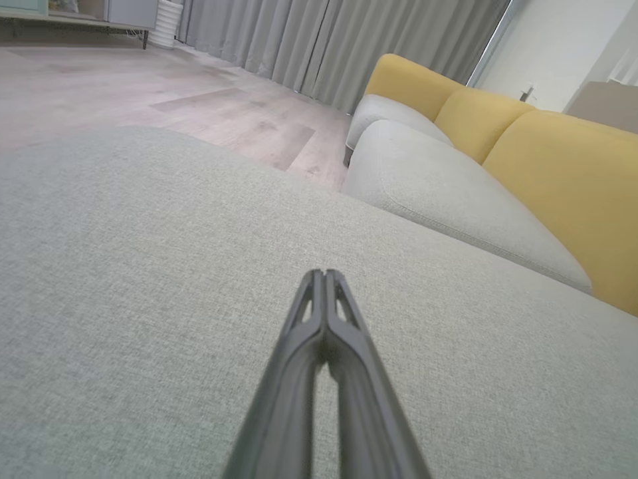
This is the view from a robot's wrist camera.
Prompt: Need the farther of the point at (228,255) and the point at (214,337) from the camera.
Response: The point at (228,255)

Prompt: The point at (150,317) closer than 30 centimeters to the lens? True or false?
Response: True

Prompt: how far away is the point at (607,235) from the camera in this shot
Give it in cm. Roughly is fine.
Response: 77 centimeters

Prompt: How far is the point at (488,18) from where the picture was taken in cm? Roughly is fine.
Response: 303 centimeters

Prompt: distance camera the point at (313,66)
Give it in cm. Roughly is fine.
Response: 339 centimeters

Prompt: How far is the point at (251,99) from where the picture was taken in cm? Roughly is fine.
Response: 240 centimeters

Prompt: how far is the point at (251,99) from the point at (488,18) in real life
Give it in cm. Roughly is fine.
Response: 241 centimeters

